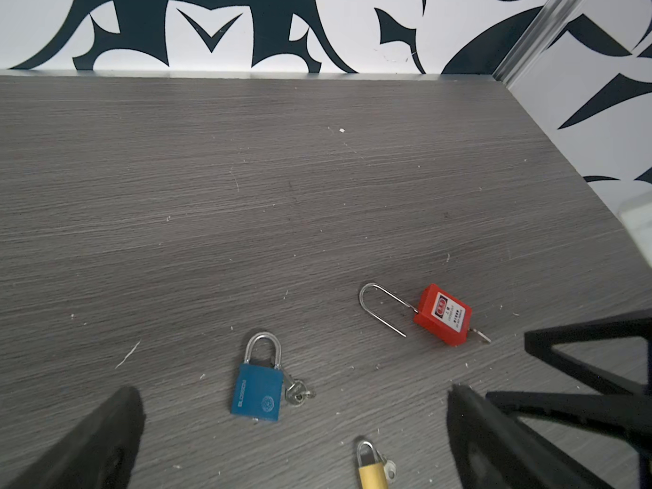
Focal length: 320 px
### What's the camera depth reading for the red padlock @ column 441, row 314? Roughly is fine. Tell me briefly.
Around 31cm.

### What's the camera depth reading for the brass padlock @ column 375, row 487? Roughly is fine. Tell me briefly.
Around 24cm.

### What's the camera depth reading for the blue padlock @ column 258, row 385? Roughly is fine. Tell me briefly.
Around 25cm.

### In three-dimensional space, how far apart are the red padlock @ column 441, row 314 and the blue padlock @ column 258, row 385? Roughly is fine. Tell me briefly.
approx 19cm

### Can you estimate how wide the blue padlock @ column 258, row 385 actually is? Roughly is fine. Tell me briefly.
4cm

